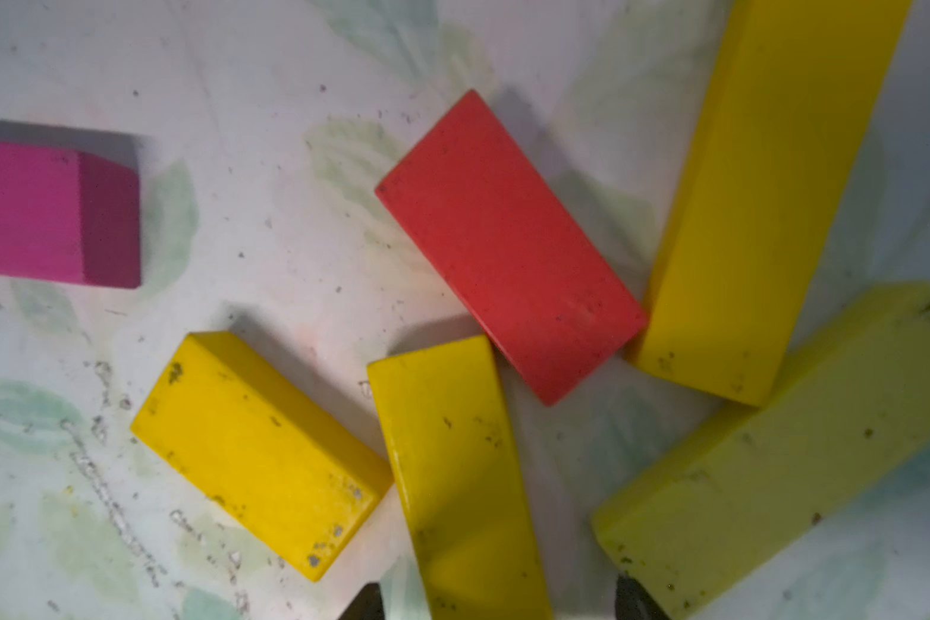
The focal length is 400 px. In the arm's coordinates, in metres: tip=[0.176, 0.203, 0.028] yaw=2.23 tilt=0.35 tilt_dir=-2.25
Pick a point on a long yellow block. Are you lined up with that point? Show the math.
Long yellow block: pixel (463, 511)
Where the gripper would land: (490, 584)
Error right in the picture ≈ -0.006 m
Error up in the picture ≈ 0.017 m
Picture right, in the arm's axes = (cos(yaw), sin(yaw)) = (cos(2.23), sin(2.23)) = (-0.612, 0.790)
Picture up, in the arm's axes = (-sin(yaw), cos(yaw)) = (-0.790, -0.612)
Move = error right × picture right + error up × picture up = -0.006 × (-0.612, 0.790) + 0.017 × (-0.790, -0.612) = (-0.010, -0.015) m
Goal = tip + move = (0.176, 0.203) + (-0.010, -0.015) = (0.166, 0.188) m
Length of the move = √((-0.010)² + (-0.015)²) = 0.018 m
Lined up (within 0.02 m)? 0.018 < 0.02, so yes
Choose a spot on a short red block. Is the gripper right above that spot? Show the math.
Short red block: pixel (509, 245)
Where the gripper would land: (490, 584)
Error right in the picture ≈ 0.005 m
Error up in the picture ≈ 0.075 m
Picture right, in the arm's axes = (cos(yaw), sin(yaw)) = (cos(2.23), sin(2.23)) = (-0.612, 0.790)
Picture up, in the arm's axes = (-sin(yaw), cos(yaw)) = (-0.790, -0.612)
Move = error right × picture right + error up × picture up = 0.005 × (-0.612, 0.790) + 0.075 × (-0.790, -0.612) = (-0.062, -0.042) m
Goal = tip + move = (0.176, 0.203) + (-0.062, -0.042) = (0.114, 0.161) m
Length of the move = √((-0.062)² + (-0.042)²) = 0.075 m
Lined up (within 0.02 m)? 0.075 ≥ 0.02, so no
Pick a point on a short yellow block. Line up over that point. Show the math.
Short yellow block: pixel (260, 452)
Where the gripper would land: (490, 584)
Error right in the picture ≈ -0.056 m
Error up in the picture ≈ 0.029 m
Picture right, in the arm's axes = (cos(yaw), sin(yaw)) = (cos(2.23), sin(2.23)) = (-0.612, 0.790)
Picture up, in the arm's axes = (-sin(yaw), cos(yaw)) = (-0.790, -0.612)
Move = error right × picture right + error up × picture up = -0.056 × (-0.612, 0.790) + 0.029 × (-0.790, -0.612) = (0.011, -0.062) m
Goal = tip + move = (0.176, 0.203) + (0.011, -0.062) = (0.187, 0.141) m
Length of the move = √(0.011² + (-0.062)²) = 0.063 m
Lined up to begin with (within 0.02 m)? 0.063 ≥ 0.02, so no
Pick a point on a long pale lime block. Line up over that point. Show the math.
Long pale lime block: pixel (792, 443)
Where the gripper would land: (490, 584)
Error right in the picture ≈ 0.068 m
Error up in the picture ≈ 0.035 m
Picture right, in the arm's axes = (cos(yaw), sin(yaw)) = (cos(2.23), sin(2.23)) = (-0.612, 0.790)
Picture up, in the arm's axes = (-sin(yaw), cos(yaw)) = (-0.790, -0.612)
Move = error right × picture right + error up × picture up = 0.068 × (-0.612, 0.790) + 0.035 × (-0.790, -0.612) = (-0.069, 0.032) m
Goal = tip + move = (0.176, 0.203) + (-0.069, 0.032) = (0.107, 0.235) m
Length of the move = √((-0.069)² + 0.032²) = 0.076 m
Lined up to begin with (within 0.02 m)? 0.076 ≥ 0.02, so no
